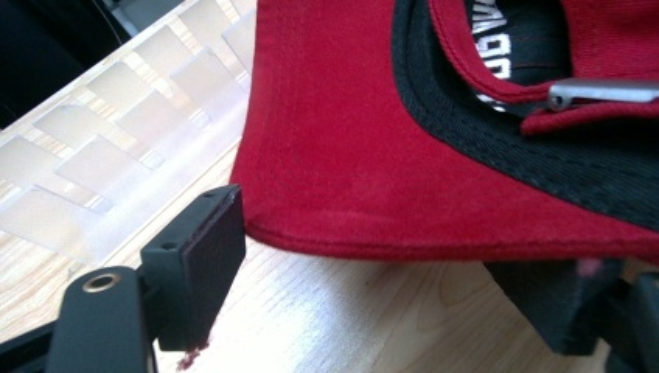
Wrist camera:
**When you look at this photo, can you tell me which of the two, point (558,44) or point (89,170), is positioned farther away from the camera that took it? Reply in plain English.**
It would be point (89,170).

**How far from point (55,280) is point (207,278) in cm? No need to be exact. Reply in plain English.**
That's roughly 22 centimeters.

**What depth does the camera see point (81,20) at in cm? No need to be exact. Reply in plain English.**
The depth is 146 centimeters.

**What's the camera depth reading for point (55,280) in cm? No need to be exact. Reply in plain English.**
About 22 centimeters from the camera.

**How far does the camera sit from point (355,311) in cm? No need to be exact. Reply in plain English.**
That's 15 centimeters.

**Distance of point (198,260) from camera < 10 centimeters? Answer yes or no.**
Yes

